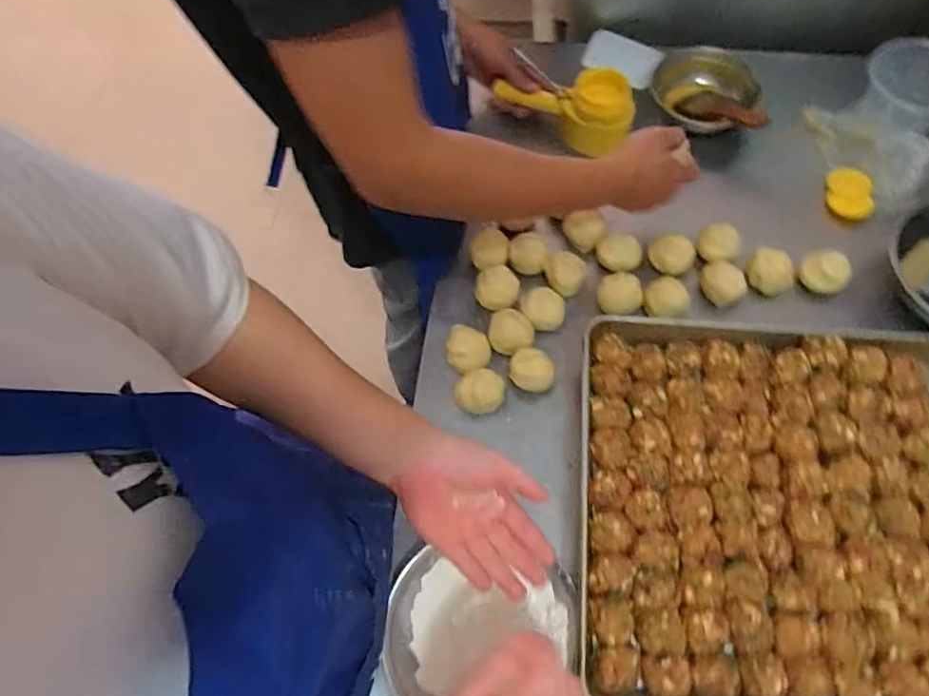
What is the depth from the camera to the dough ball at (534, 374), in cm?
66.7
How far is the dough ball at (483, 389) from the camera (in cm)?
65.5
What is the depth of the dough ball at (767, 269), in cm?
71.5
